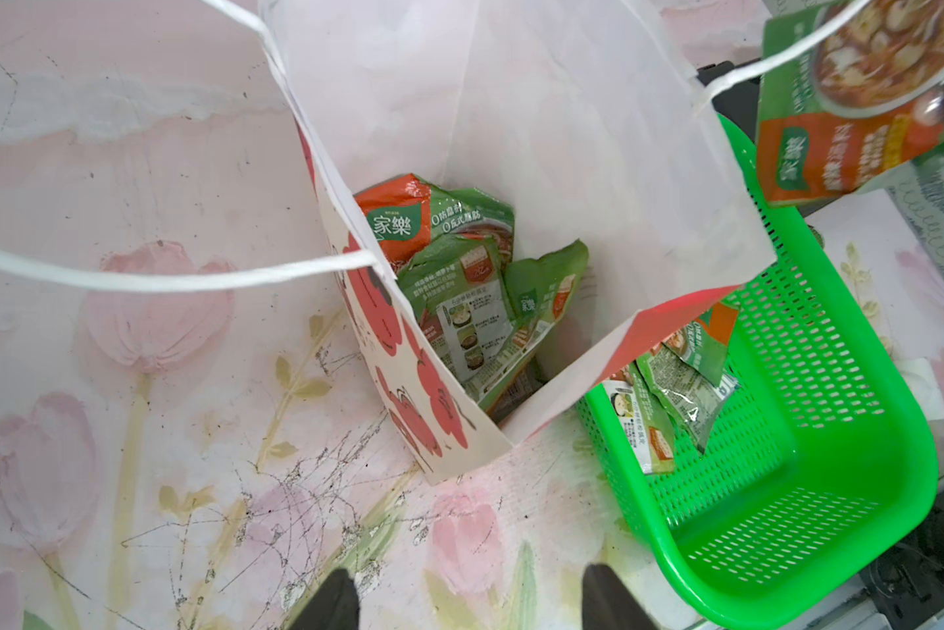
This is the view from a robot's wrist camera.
For a person standing where the camera is and facing the same way, which hand, left or right, is farther from the green packet at (x=682, y=388)? left
For a person standing where the camera is and facing the same way, which hand, right or left, is nearer to the green basket at (x=814, y=480)? right
